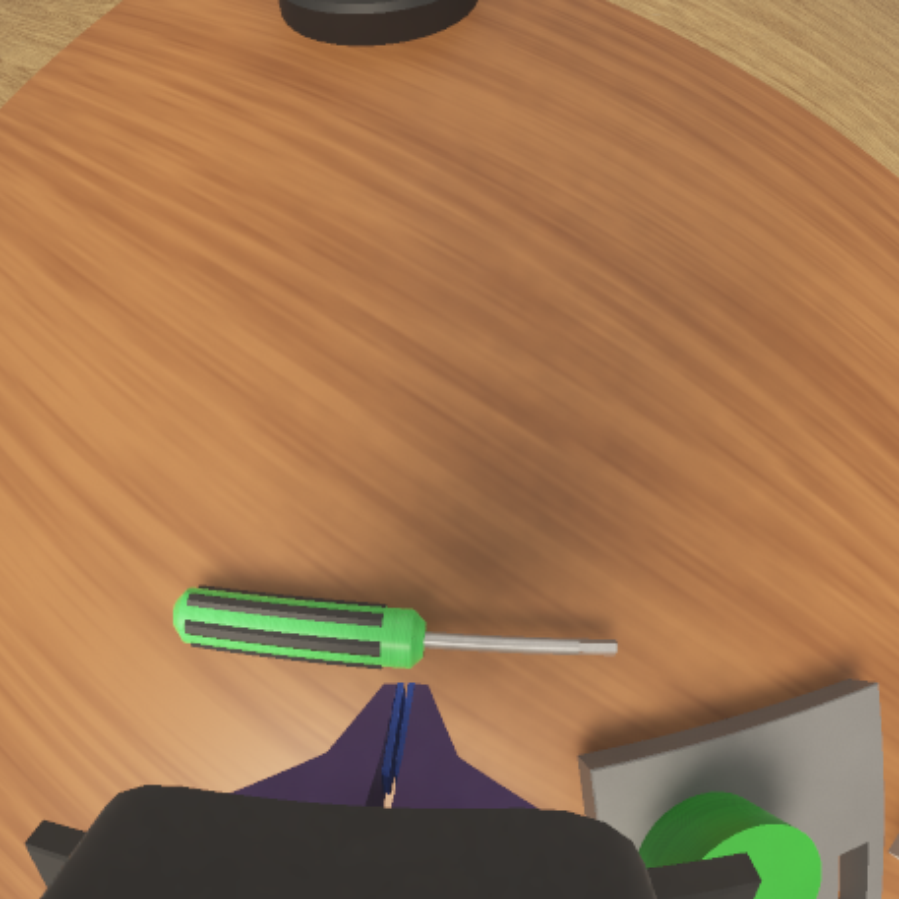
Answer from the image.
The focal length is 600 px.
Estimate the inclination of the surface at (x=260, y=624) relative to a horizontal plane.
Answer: 9 deg
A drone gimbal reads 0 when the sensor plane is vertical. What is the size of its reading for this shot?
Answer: 75 deg
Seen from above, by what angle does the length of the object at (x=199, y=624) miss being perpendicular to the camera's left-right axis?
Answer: 89 deg
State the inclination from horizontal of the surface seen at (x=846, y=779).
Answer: 0 deg
